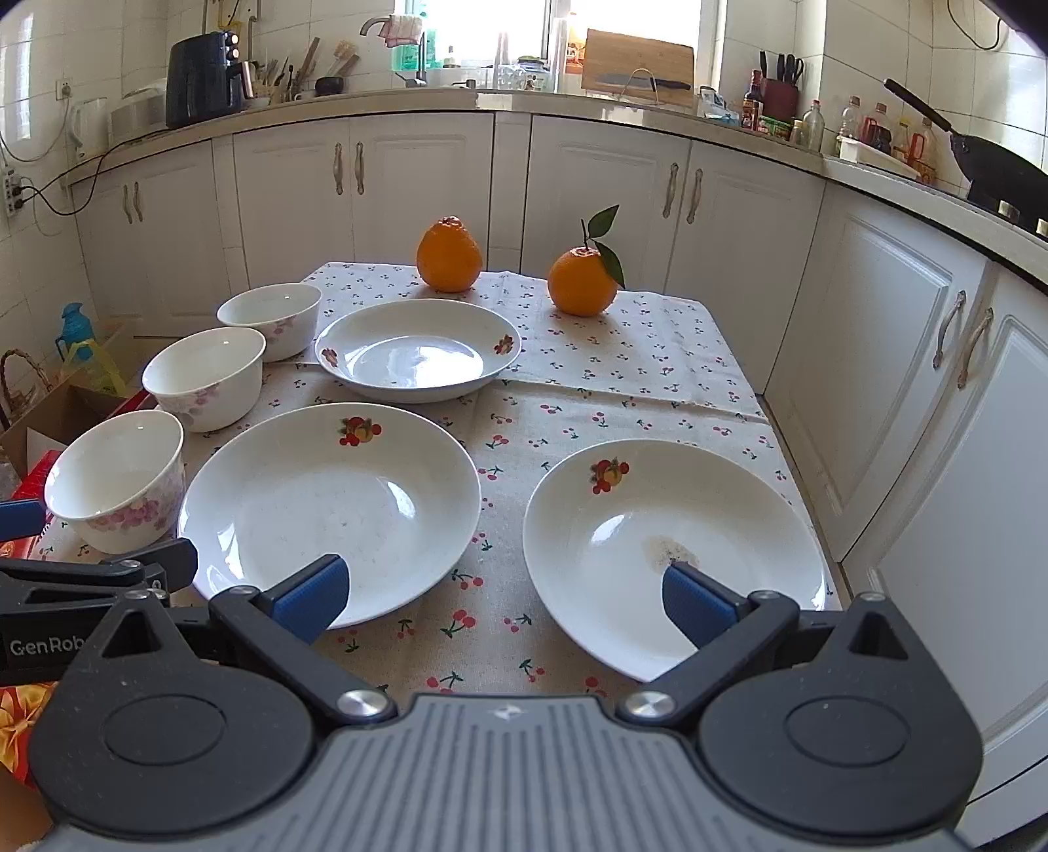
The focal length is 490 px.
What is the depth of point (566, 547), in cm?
27.5
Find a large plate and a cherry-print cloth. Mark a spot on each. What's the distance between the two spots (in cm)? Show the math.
Large plate: pixel (416, 350), depth ≈ 45.1 cm
Cherry-print cloth: pixel (649, 367), depth ≈ 47.6 cm
Gap in the image plane ≈ 23.0 cm
Depth gap = 47.6 − 45.1 = 2.5 cm
Straight-line distance = √(gap in the image plane² + depth gap²) = √(23.0² + 2.5²) = 23.1 cm
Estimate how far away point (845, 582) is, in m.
0.798
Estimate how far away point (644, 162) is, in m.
0.976
